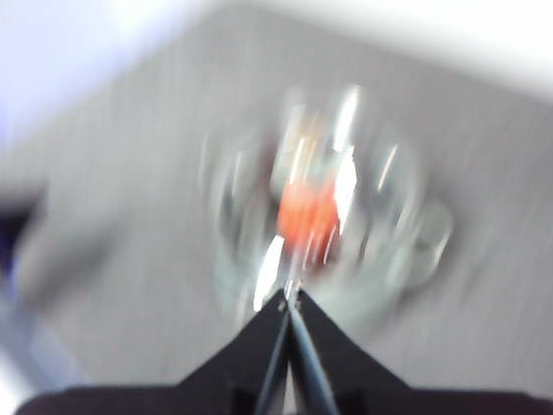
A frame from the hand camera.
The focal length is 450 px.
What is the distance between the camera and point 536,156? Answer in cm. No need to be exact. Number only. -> 65
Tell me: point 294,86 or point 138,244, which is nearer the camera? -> point 138,244
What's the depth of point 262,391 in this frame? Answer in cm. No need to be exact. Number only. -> 8
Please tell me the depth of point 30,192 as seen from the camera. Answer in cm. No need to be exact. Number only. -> 74
